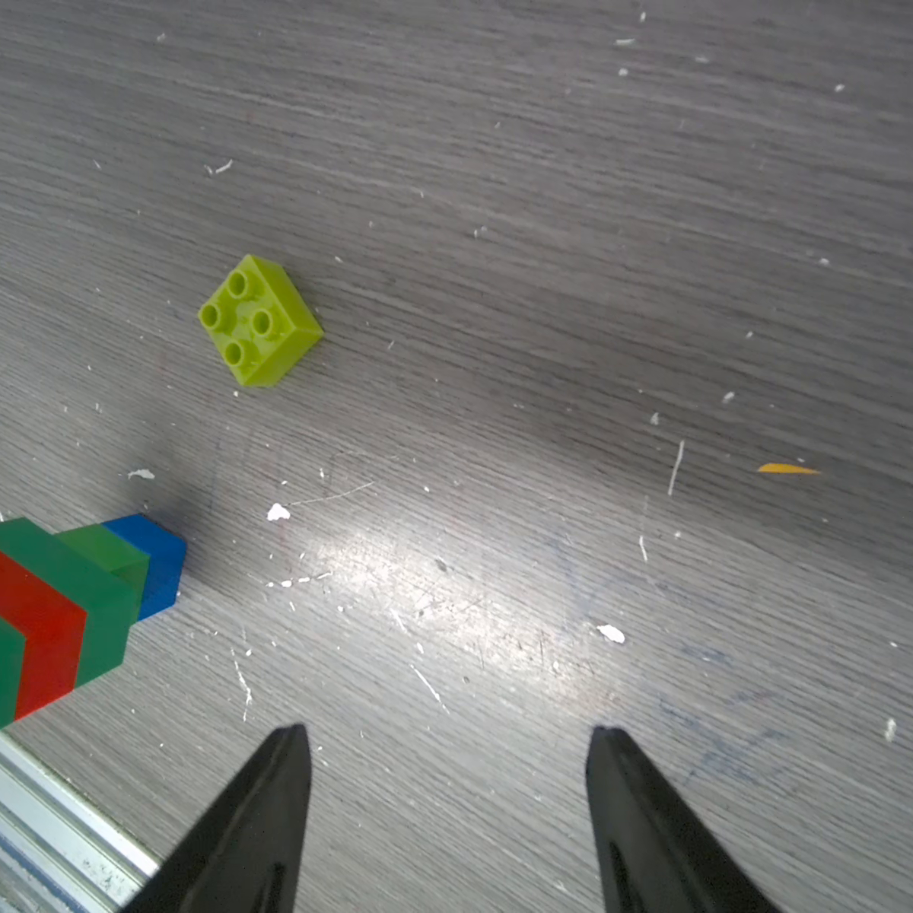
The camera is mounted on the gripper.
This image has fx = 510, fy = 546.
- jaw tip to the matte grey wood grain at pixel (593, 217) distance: 15 cm
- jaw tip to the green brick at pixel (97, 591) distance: 16 cm
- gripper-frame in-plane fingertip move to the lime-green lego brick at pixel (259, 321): left by 7 cm / up by 5 cm
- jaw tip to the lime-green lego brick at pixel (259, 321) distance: 15 cm
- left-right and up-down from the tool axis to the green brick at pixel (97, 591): left by 14 cm / down by 4 cm
